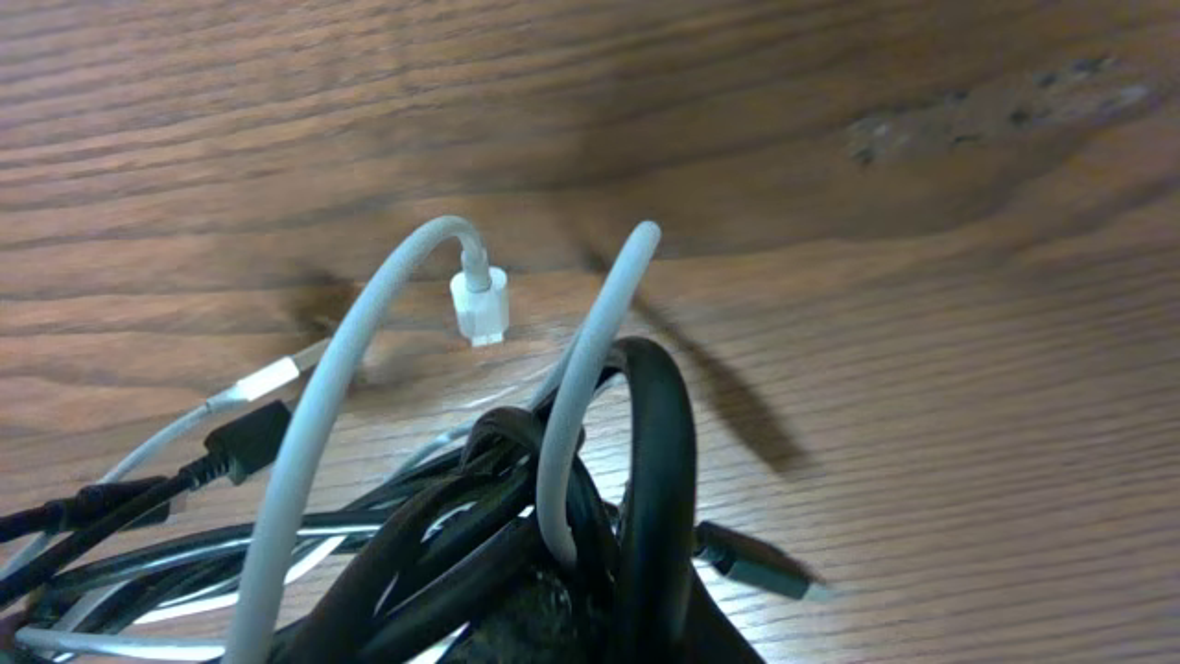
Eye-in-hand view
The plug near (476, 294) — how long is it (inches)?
1 inch
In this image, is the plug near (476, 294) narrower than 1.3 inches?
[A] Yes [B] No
[A]
